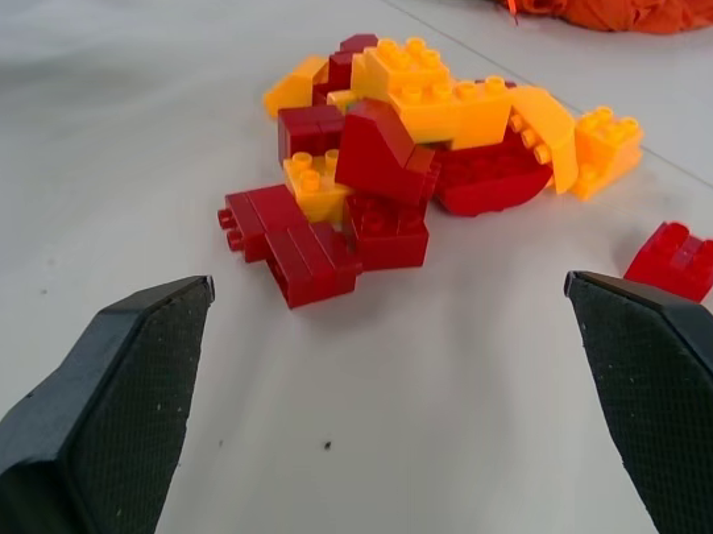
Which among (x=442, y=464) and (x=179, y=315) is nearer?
(x=179, y=315)

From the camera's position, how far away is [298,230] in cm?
21.7

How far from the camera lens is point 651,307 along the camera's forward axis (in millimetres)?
76

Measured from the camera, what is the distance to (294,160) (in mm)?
239

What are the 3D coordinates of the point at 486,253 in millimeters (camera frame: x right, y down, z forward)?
(62, -6, 244)

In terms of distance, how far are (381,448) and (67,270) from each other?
0.147 metres

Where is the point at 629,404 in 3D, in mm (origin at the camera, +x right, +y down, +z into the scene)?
(43, 22, 80)

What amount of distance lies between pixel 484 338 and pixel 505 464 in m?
0.054

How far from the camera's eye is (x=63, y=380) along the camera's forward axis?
64mm

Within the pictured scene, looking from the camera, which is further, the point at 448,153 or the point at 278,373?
the point at 448,153

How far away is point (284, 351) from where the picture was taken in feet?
0.650

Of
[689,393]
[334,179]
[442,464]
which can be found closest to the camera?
[689,393]

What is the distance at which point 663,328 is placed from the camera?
0.071 metres

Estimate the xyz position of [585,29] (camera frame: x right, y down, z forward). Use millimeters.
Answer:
(226, -234, 499)

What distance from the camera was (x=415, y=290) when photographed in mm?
224

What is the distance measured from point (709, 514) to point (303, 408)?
0.134 metres

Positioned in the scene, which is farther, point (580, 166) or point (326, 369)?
point (580, 166)

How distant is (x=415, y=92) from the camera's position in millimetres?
239

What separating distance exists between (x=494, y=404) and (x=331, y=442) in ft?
0.194

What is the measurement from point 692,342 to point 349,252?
15.3 cm

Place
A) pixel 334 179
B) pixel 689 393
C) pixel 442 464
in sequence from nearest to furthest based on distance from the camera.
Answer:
1. pixel 689 393
2. pixel 442 464
3. pixel 334 179

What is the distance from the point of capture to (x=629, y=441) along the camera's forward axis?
0.080 m
